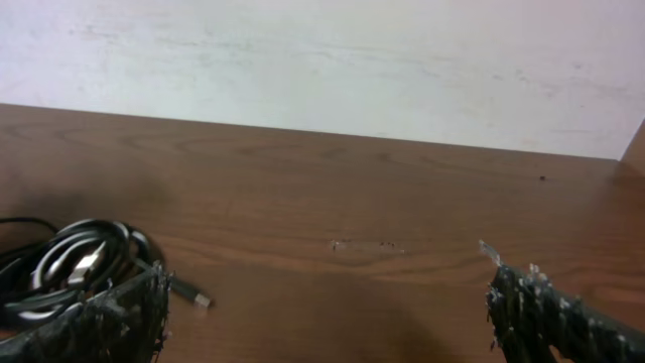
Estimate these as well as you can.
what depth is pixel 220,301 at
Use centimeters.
Estimated at 28.4 centimeters.
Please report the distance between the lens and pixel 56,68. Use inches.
The camera is 23.1 inches from pixel 56,68.
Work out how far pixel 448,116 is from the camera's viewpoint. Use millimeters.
About 596 millimeters from the camera.
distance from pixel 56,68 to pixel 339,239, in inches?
That's roughly 23.9 inches.
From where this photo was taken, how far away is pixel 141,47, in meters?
Maybe 0.562 meters.
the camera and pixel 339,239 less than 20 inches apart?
Yes
